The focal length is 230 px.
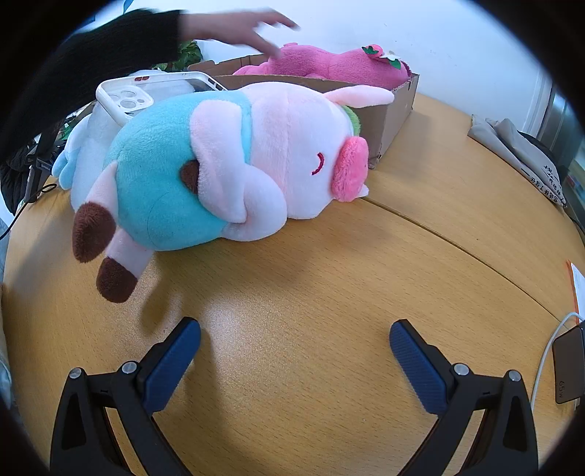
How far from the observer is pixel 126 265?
0.309 feet

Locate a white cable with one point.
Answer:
(540,367)

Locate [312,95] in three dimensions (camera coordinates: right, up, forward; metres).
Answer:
(0.009, 0.078, 0.091)

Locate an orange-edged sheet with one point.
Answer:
(575,289)

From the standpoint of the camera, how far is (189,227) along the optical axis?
0.09 meters

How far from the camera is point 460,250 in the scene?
14.4 centimetres

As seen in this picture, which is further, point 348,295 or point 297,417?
point 348,295

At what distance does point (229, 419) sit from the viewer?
8.5cm

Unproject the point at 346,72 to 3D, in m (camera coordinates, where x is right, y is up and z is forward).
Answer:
(0.069, 0.239, 0.221)

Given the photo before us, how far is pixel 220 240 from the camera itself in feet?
0.49

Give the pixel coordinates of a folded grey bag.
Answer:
[519,154]

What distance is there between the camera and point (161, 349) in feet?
0.24

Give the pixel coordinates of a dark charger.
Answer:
[568,366]

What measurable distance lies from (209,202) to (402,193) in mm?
167

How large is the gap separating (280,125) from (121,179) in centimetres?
7.3

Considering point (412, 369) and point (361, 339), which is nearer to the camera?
point (412, 369)

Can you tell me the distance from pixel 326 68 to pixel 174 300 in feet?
1.10

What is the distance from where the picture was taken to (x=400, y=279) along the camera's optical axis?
13.1 cm

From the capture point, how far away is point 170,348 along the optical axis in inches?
3.01

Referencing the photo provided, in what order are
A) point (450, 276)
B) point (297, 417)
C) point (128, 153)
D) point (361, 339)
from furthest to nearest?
point (450, 276), point (361, 339), point (297, 417), point (128, 153)

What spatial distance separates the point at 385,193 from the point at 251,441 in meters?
0.20

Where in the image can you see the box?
(393,109)
